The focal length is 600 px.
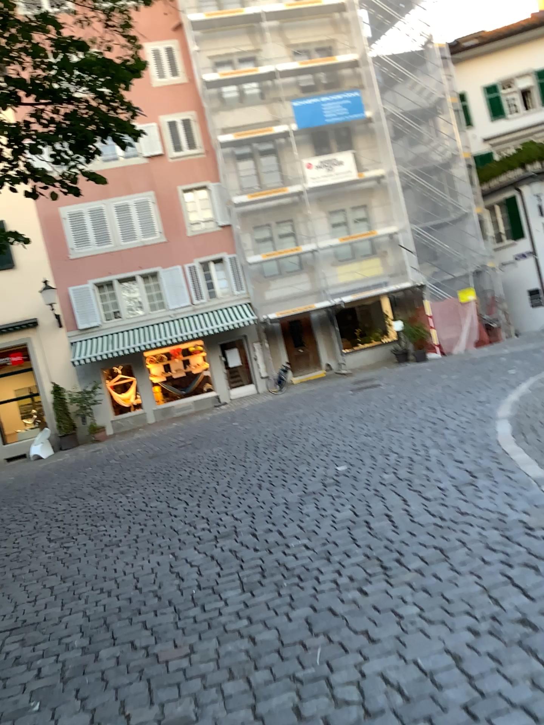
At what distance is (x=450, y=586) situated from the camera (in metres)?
3.12

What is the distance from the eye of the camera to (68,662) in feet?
10.3

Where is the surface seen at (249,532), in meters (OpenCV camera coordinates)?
(-0.17, 1.43, 4.86)

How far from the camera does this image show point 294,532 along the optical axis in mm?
4586

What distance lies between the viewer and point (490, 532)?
376 cm

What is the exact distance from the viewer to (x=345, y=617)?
119 inches

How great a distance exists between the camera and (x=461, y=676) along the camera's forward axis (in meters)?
2.33

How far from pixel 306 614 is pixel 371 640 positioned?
19.4 inches

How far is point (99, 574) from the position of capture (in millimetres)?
4516

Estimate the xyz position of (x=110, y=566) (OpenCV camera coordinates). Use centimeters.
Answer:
(-124, 164, 467)

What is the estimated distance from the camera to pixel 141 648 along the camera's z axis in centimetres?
316

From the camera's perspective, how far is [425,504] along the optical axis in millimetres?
4590

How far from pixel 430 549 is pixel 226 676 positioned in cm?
154

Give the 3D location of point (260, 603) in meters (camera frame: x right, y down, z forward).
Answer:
(-0.06, 1.42, 3.44)
